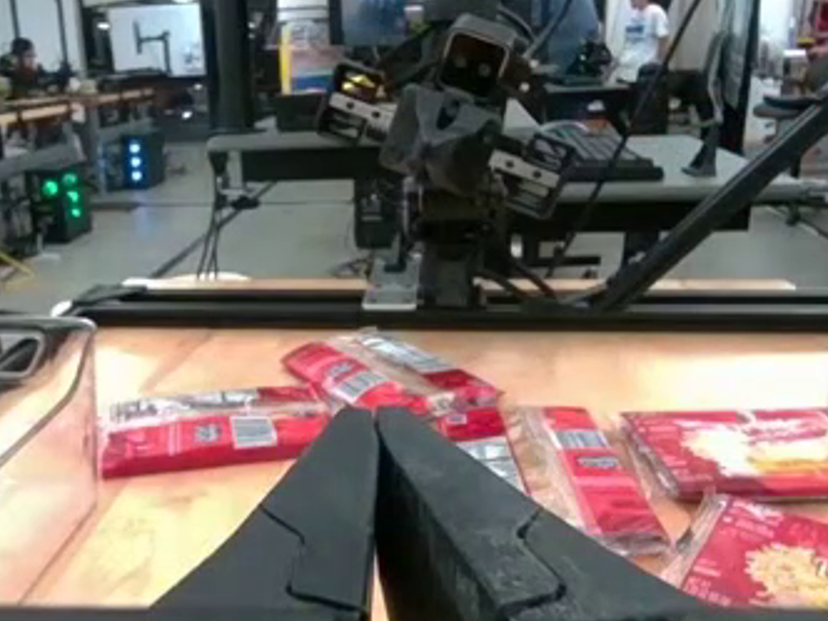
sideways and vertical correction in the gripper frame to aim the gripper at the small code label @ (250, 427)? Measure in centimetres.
You'd move 4.7 centimetres left and 20.1 centimetres down.
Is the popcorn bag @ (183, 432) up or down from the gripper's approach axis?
It's down.
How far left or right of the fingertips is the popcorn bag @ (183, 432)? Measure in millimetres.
Estimate: 91 millimetres left.
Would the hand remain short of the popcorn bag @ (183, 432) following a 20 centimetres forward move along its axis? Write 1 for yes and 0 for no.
1
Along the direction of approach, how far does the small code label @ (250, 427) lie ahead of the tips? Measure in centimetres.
Roughly 38.8 centimetres.
